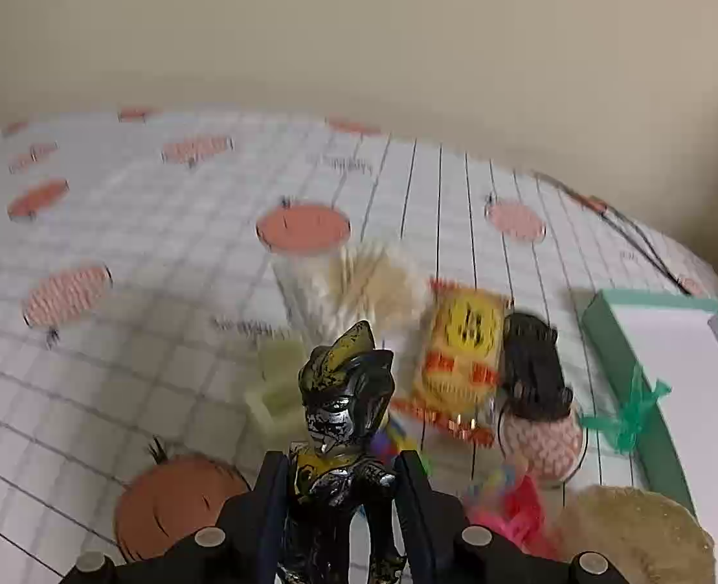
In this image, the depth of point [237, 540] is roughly 68 mm.
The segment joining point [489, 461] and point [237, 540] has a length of 153 mm.
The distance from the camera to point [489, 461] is 184 mm.
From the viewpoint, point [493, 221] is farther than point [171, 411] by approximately 163 mm.
